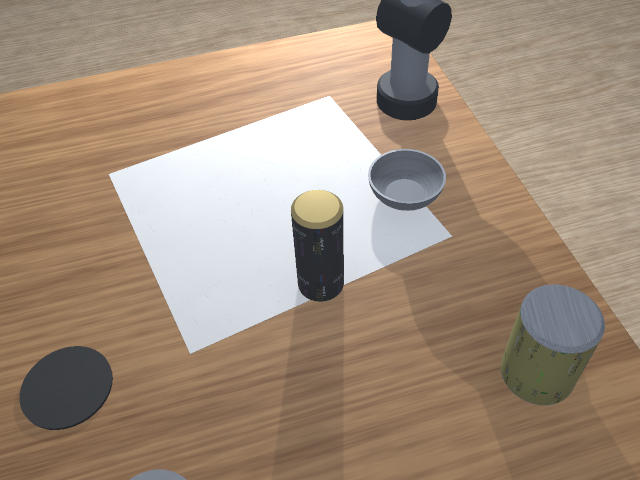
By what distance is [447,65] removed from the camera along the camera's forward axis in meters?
2.57

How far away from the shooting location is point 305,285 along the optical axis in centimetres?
72.4

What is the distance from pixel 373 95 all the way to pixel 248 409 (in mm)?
524

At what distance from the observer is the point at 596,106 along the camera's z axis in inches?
93.75

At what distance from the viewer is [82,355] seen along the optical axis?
2.309 ft

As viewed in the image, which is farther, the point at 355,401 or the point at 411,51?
the point at 411,51

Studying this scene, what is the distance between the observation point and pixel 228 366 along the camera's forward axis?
2.277 ft

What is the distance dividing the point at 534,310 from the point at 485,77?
2.08m

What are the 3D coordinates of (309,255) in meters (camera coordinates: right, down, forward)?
(-0.011, 0.016, 0.677)

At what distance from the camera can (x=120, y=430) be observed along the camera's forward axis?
0.65m

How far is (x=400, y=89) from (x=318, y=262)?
0.35 m

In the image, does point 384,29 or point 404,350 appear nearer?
point 404,350

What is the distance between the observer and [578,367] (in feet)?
1.96

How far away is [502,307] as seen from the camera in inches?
28.78

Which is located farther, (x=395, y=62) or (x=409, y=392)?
(x=395, y=62)

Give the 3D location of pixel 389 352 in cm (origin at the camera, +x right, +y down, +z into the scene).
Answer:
(7.4, 12.0, 69.9)

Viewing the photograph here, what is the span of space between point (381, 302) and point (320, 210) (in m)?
0.15
